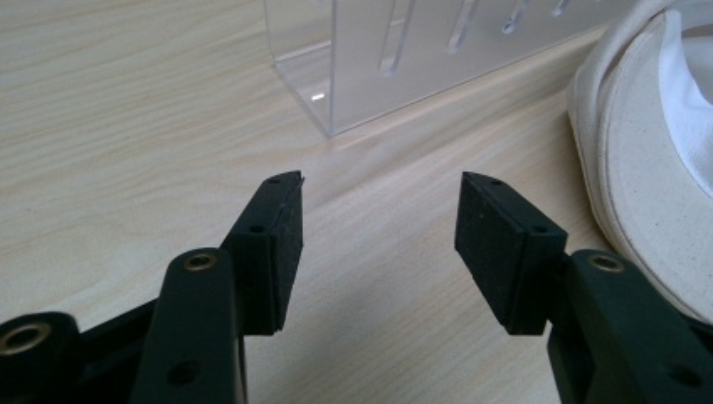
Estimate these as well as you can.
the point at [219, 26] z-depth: 21.8 cm
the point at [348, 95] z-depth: 16.0 cm
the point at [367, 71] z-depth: 15.5 cm
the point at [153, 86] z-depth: 18.5 cm
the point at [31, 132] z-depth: 16.3 cm
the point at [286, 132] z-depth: 17.6 cm
